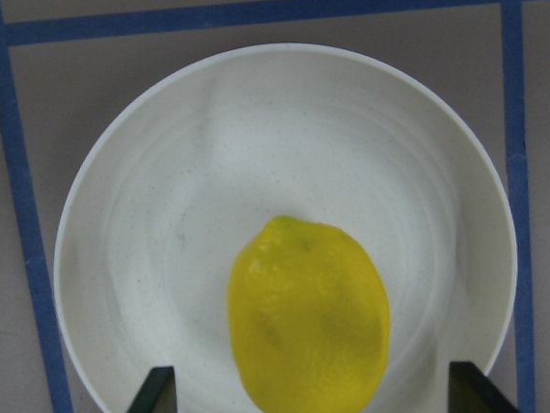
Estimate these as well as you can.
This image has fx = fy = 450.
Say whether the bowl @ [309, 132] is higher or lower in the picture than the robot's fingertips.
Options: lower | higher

higher

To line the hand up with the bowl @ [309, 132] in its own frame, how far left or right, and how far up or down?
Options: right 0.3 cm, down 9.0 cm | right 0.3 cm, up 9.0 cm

right 0.3 cm, up 9.0 cm

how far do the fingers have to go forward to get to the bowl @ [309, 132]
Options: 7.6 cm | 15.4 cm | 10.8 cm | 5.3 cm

5.3 cm

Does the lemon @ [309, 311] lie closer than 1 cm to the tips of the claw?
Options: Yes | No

No

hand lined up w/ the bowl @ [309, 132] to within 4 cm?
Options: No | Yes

No

